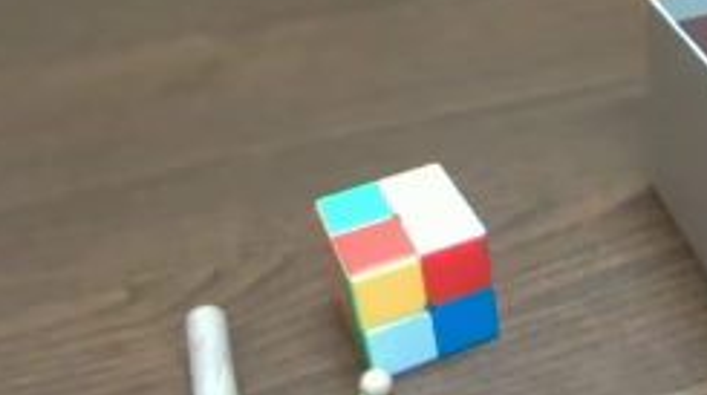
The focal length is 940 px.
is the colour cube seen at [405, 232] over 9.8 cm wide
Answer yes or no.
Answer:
no
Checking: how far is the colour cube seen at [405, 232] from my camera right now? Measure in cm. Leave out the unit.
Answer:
32.4
